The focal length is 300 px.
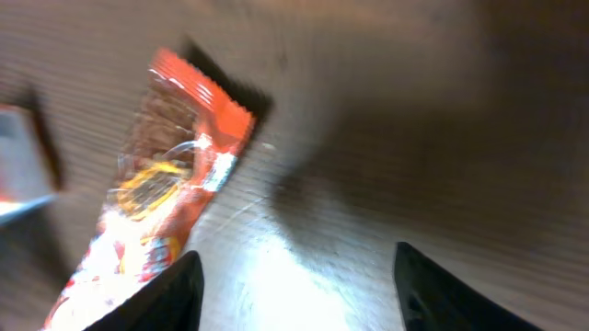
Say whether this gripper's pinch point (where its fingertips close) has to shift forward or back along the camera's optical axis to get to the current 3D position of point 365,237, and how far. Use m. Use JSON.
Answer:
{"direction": "forward", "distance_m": 0.020}

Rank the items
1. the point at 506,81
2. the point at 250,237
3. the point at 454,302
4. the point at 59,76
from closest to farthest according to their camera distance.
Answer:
1. the point at 454,302
2. the point at 506,81
3. the point at 250,237
4. the point at 59,76

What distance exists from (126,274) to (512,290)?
0.495 ft

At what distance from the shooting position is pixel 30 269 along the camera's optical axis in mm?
168

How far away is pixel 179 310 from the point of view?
7.8cm

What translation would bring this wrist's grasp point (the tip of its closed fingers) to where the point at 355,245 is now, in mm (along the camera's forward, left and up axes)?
(22, -25, 3)

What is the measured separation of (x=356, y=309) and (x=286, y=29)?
0.374 feet

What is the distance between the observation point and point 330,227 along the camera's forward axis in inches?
4.66

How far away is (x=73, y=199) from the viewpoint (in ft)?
0.507

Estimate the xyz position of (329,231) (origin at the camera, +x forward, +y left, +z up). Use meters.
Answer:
(0.119, -0.015, -0.027)

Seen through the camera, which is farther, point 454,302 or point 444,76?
point 444,76

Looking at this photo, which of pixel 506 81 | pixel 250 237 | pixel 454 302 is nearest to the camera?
pixel 454 302

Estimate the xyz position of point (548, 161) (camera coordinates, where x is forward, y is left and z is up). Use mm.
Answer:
(97, -84, 1)

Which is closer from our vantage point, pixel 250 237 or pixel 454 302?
pixel 454 302

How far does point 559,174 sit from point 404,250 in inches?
2.31

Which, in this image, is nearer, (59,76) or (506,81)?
(506,81)

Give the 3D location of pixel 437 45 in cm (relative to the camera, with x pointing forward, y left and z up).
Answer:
(10.3, -5.1, 4.1)

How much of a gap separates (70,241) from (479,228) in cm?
19.3

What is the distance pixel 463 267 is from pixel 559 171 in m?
0.044

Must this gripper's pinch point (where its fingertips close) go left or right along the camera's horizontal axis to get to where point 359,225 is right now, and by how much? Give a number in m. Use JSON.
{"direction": "right", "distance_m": 0.026}

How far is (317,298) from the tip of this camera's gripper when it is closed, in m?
0.036

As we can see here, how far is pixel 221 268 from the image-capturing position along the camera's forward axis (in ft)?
0.438

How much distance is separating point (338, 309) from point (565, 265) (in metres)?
0.079

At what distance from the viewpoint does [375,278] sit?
115 mm

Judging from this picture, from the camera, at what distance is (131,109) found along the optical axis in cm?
14.0

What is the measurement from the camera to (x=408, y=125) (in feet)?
0.353

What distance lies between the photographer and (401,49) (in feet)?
0.349
